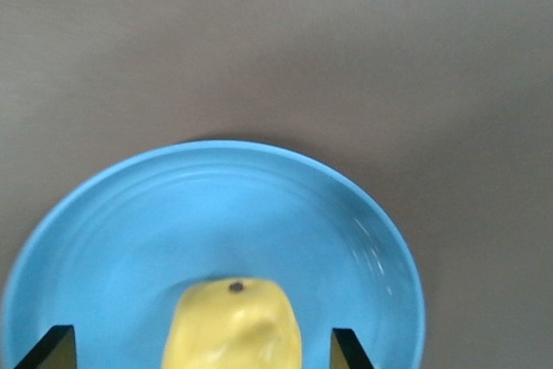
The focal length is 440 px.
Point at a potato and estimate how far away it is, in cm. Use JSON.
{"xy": [230, 360], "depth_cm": 17.9}
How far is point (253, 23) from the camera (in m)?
0.20
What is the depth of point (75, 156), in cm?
20.6
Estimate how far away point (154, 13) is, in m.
0.20
